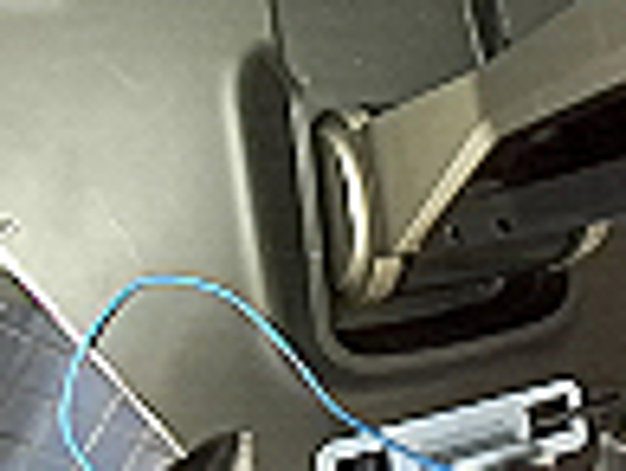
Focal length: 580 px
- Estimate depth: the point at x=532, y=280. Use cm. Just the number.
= 45.3
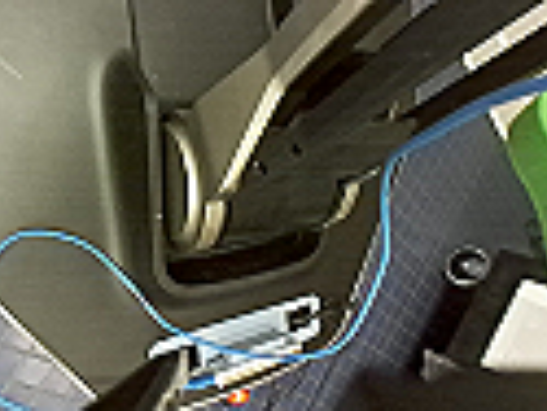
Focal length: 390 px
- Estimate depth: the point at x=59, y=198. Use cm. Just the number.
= 31.3
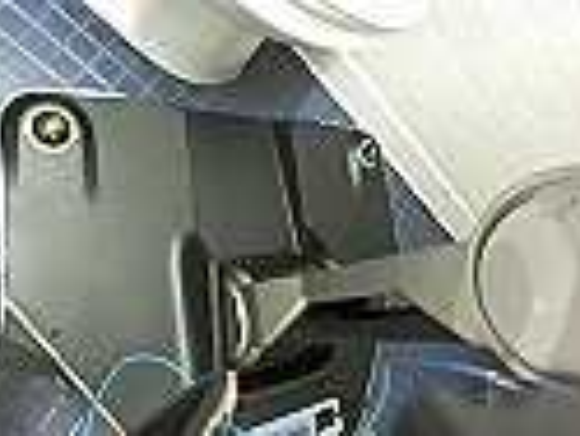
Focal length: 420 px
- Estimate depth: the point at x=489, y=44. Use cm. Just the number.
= 87.3
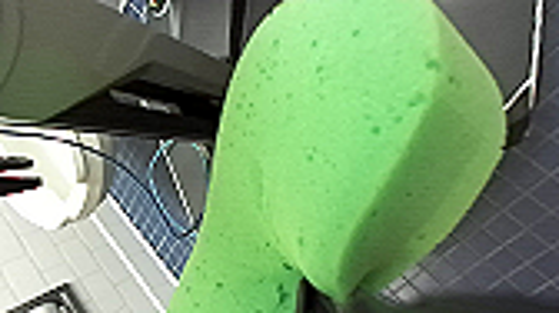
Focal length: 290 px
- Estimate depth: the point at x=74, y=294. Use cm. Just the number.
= 99.7
